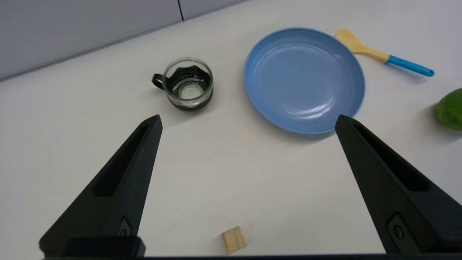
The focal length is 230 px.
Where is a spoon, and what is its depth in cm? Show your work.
Position in the image: (383, 55)
Opposite edges: (335, 34), (421, 74)
Size in the image = √((421 - 335)² + (74 - 34)²) = 95 px
Actual size ≈ 17.0 cm
Depth = focal length × actual size / size in the image = 230 × 17.0 / 95 = 41.2 cm
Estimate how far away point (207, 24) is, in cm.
44.9
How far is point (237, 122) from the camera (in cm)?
38.2
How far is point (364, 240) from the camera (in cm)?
32.6
